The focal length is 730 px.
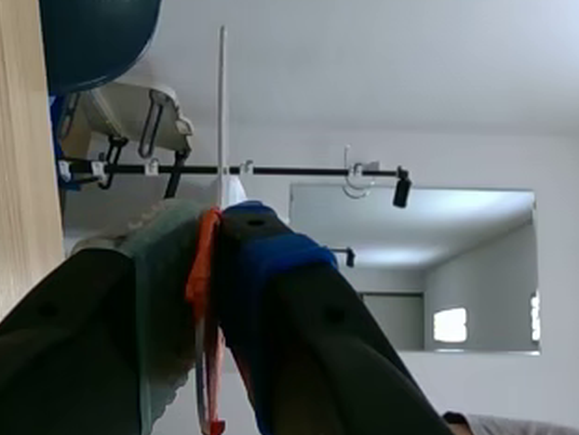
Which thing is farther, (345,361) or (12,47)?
(12,47)

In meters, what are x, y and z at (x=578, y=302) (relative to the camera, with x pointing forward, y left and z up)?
(2.583, -1.020, -0.300)

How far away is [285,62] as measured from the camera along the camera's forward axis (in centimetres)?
212.3

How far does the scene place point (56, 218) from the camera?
55.5cm

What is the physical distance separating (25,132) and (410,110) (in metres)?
2.085

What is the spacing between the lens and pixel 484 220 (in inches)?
110.58

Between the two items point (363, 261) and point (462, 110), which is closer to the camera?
point (462, 110)

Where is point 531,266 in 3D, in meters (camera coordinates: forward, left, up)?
(2.622, -0.868, -0.177)

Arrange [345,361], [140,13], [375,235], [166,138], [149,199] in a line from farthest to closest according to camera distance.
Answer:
[375,235]
[149,199]
[166,138]
[140,13]
[345,361]

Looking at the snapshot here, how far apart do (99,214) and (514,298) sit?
1.534 meters

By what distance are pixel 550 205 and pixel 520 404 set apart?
2.341ft

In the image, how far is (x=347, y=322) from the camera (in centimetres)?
8.8

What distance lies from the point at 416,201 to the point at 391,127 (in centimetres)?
30.0

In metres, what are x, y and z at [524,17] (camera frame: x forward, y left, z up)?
(1.823, -0.589, 0.504)

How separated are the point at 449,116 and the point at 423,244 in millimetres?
753

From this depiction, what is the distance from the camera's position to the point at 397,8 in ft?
5.909

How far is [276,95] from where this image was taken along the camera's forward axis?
2.364 metres

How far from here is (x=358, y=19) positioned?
1860 mm

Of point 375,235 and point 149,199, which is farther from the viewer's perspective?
point 375,235

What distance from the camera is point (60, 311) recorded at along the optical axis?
0.086 metres

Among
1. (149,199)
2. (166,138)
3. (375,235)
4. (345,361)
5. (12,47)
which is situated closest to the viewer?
(345,361)

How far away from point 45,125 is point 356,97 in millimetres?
1912

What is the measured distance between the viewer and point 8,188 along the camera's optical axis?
456 mm
